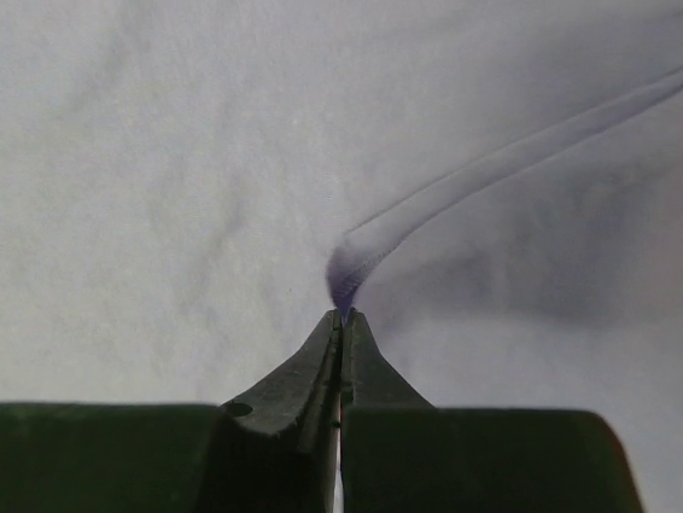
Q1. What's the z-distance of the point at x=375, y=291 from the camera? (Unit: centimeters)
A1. 18.1 cm

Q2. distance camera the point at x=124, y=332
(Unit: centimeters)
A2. 19.9 cm

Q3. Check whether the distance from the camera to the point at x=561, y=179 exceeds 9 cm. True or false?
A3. True

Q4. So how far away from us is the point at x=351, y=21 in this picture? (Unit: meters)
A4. 0.155 m

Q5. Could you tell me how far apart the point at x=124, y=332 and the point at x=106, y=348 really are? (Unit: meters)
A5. 0.012 m

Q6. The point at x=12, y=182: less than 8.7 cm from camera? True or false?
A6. False

